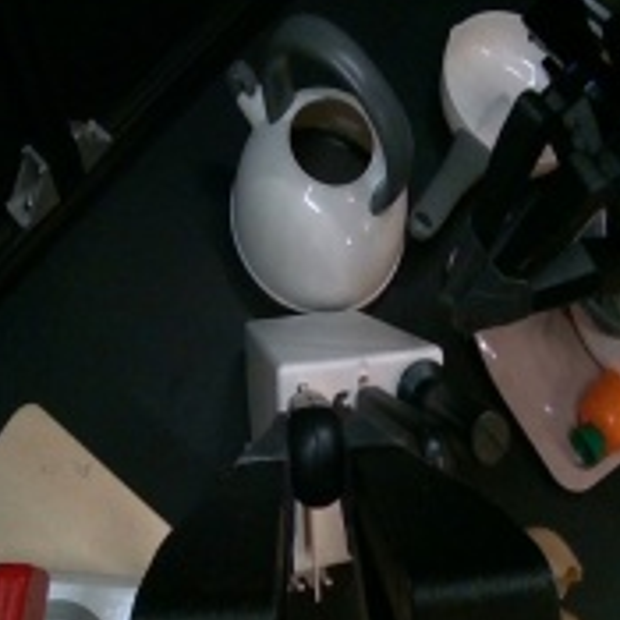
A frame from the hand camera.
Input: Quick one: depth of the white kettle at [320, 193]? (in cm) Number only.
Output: 33.8
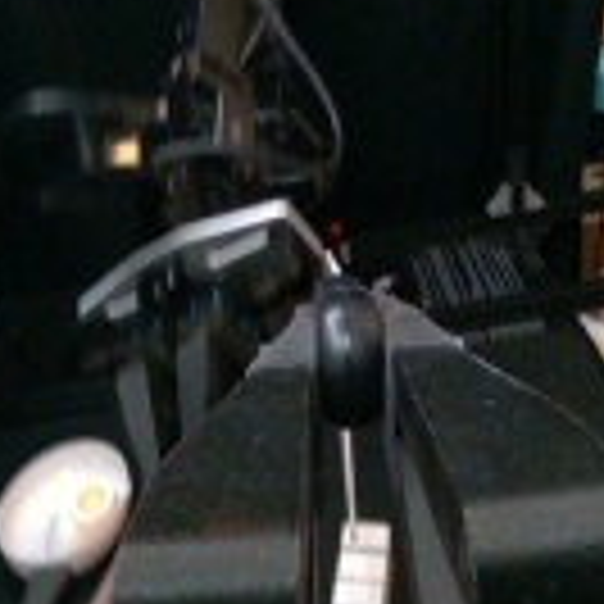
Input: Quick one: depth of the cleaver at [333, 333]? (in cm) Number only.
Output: 12.8
